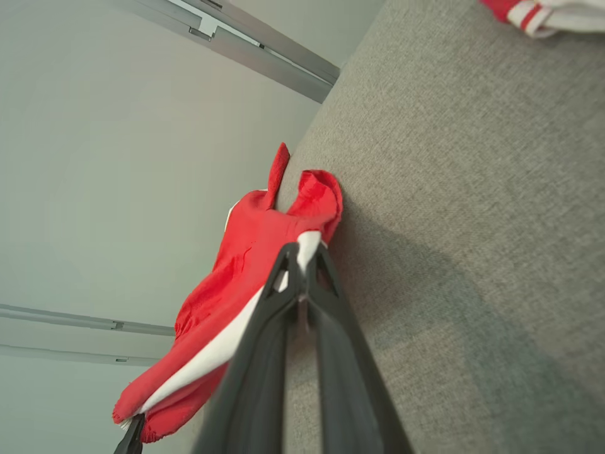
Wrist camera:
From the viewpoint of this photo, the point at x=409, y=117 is 17.3 centimetres away.
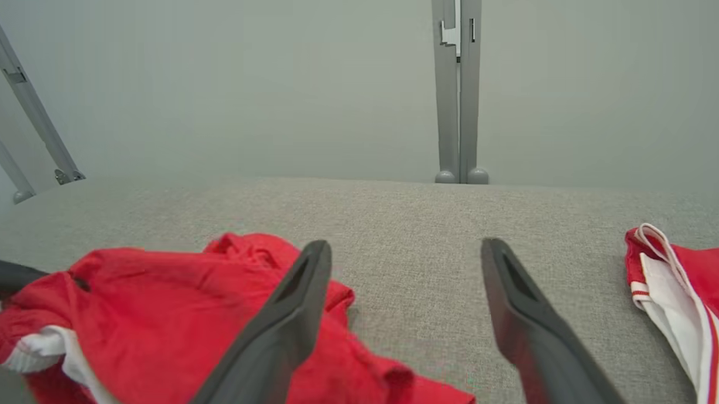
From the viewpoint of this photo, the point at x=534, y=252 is 29.2 centimetres away.
